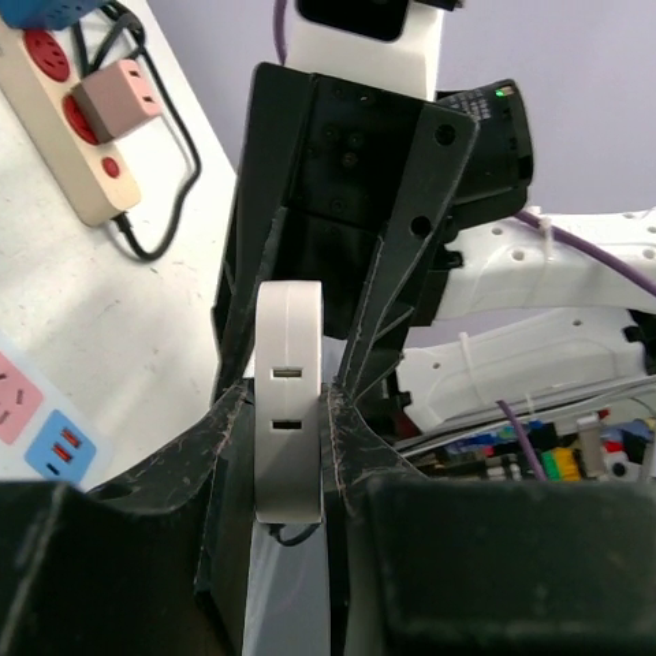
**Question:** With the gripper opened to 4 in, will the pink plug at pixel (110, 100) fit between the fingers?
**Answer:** yes

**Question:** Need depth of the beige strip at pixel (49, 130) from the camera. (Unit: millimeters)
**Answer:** Its depth is about 358 mm.

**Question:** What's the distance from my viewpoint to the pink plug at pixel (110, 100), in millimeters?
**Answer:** 360 mm from the camera.

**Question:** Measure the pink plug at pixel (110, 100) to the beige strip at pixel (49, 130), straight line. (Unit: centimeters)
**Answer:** Roughly 4.5 cm.

